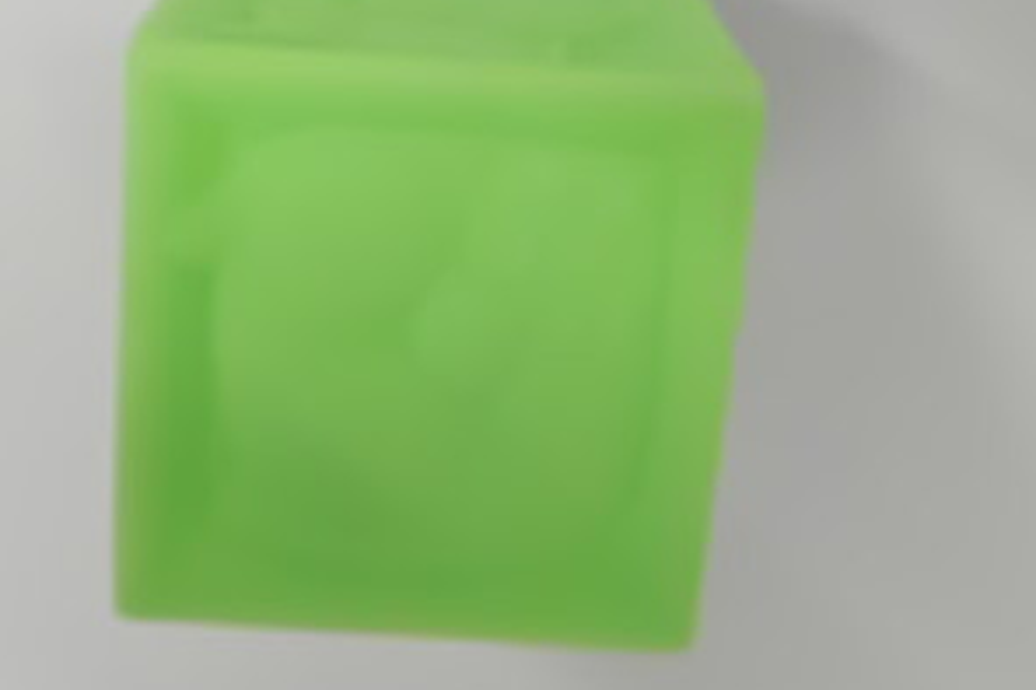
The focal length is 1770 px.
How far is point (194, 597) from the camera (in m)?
0.16
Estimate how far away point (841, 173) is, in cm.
26.2
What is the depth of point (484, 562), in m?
0.16
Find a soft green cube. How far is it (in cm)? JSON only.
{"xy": [439, 204], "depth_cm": 15.4}
